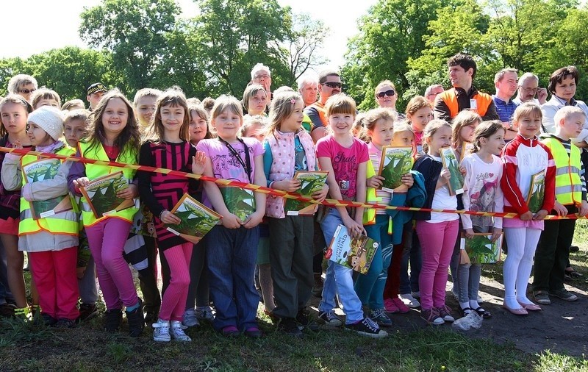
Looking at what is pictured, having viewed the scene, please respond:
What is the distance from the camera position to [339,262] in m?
4.73

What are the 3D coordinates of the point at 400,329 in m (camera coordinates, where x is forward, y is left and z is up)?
(4.96, -1.00, -1.35)

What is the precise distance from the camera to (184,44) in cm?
3959

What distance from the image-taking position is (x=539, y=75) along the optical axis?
28.5 meters

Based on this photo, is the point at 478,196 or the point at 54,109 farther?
the point at 478,196

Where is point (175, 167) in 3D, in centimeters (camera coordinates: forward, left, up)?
(430, 97, 15)

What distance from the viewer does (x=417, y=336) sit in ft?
15.4

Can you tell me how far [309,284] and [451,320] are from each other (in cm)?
152

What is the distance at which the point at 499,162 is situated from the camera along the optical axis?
18.1 ft

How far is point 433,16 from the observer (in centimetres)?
3588

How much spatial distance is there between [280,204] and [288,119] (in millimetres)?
750

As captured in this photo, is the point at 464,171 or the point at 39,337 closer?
the point at 39,337

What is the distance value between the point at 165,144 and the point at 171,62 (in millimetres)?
36884

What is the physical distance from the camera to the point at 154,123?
4375 mm

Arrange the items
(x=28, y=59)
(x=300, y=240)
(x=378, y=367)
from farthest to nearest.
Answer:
(x=28, y=59) > (x=300, y=240) > (x=378, y=367)

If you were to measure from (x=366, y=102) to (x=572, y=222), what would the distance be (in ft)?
93.7

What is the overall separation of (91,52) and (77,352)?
47.8 meters

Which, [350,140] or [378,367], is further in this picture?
[350,140]

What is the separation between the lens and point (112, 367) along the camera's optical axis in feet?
12.4

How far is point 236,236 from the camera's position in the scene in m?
4.52

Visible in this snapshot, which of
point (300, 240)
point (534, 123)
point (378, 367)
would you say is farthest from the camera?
point (534, 123)

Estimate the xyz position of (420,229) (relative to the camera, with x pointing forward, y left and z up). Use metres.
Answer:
(5.25, -1.25, -0.43)

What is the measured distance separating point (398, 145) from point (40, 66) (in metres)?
47.5
